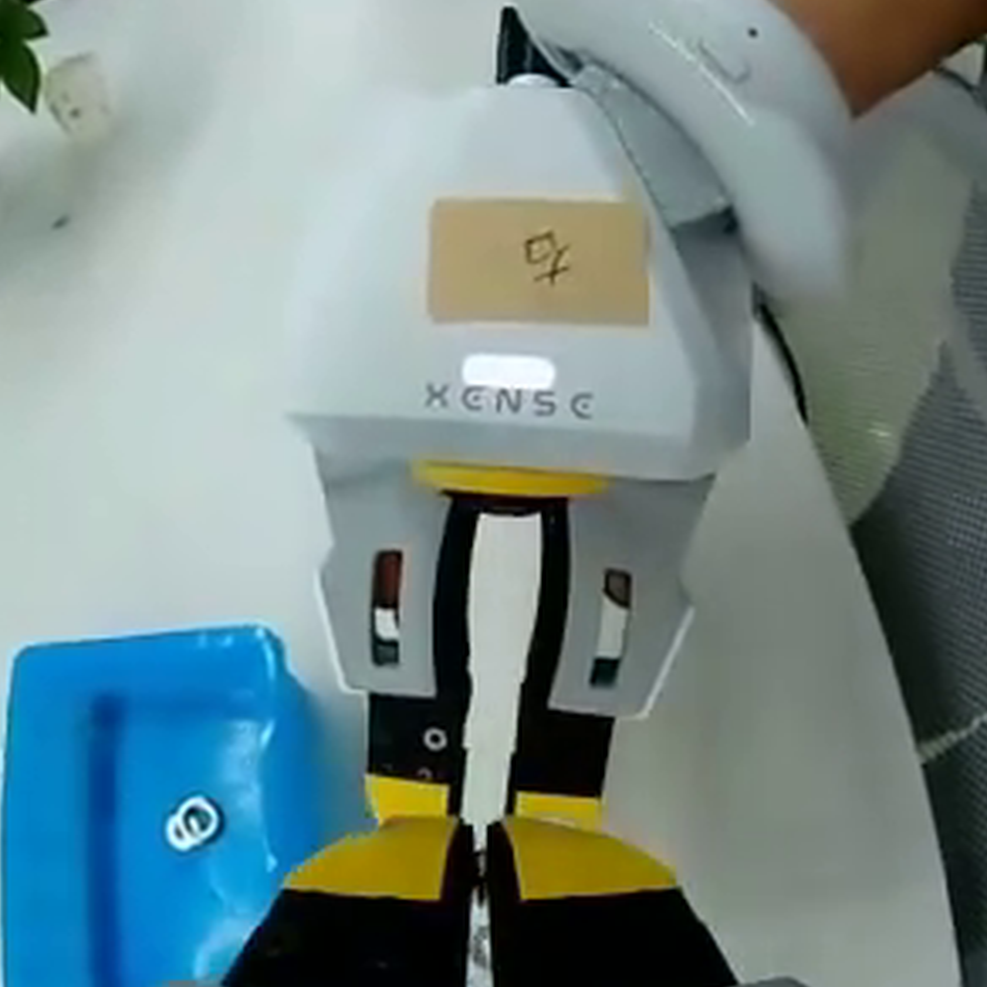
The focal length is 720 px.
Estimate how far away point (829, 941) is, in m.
0.207
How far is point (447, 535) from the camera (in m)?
0.155
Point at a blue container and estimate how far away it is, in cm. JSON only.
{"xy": [170, 782], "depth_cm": 26.2}
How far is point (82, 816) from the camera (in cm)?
25.0
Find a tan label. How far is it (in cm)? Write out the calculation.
Location: (508, 258)
Edge pixels: (430, 263), (647, 263)
Apparent span = 647 - 430 = 217 px
Real span: about 2.6 cm
Distance from the camera = focal length * real span / apparent span = 720 * 2.6 / 217 = 8.6 cm
